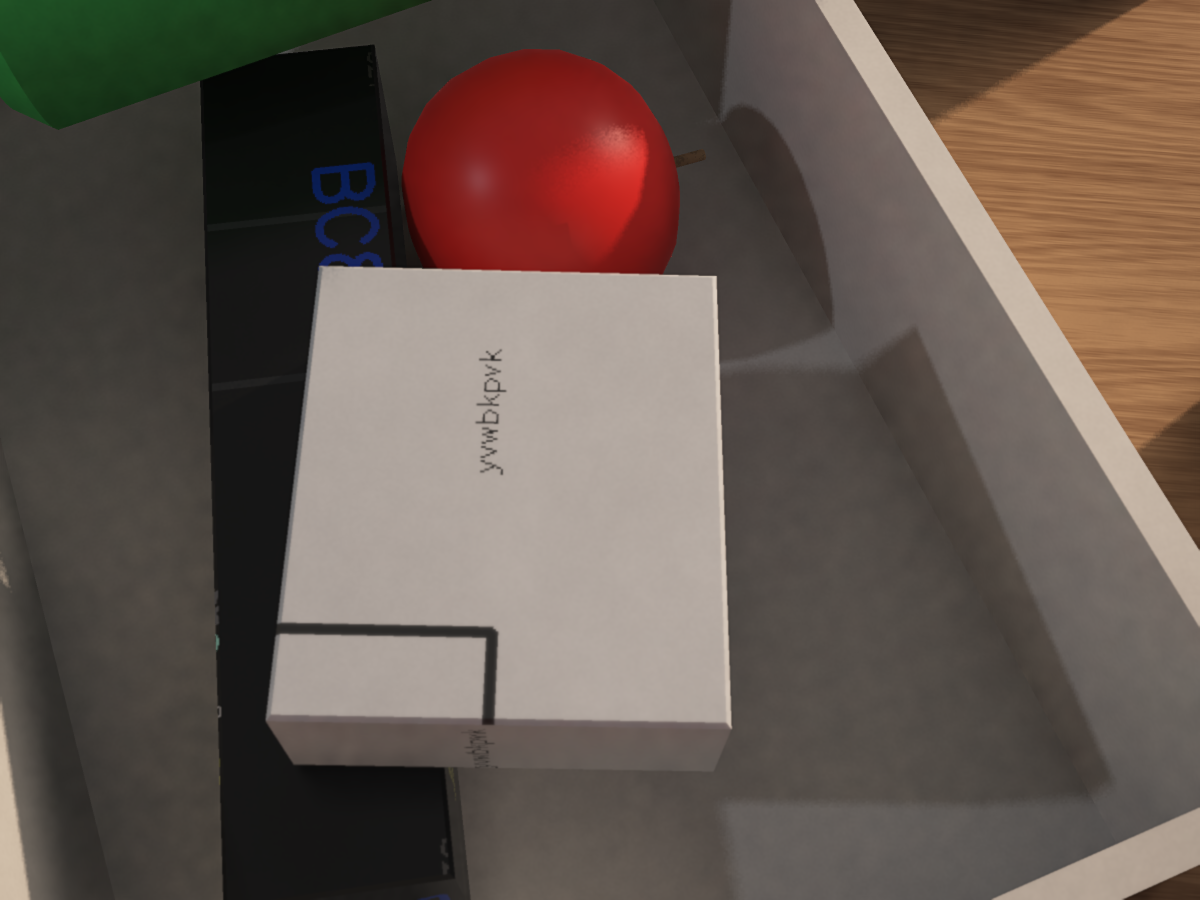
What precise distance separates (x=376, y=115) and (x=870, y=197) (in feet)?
0.346

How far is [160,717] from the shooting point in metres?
0.289

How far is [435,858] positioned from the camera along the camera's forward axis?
0.235 m

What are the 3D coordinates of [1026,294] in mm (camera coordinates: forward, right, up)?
(251, 76, 28)

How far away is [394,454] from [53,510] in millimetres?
112

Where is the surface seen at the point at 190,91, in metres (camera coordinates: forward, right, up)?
(0.359, -0.104, 0.091)

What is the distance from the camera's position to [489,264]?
0.283m

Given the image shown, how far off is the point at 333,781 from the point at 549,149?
12.6 centimetres

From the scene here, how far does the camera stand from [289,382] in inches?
10.77

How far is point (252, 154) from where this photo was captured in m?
0.297

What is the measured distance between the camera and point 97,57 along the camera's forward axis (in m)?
0.269

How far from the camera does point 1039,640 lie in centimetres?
28.2

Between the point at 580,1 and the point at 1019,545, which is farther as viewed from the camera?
the point at 580,1

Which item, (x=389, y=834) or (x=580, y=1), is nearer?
(x=389, y=834)

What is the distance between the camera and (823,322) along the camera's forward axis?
0.332 m

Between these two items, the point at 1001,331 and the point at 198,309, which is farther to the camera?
the point at 198,309

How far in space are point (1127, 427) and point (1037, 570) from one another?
0.069 meters
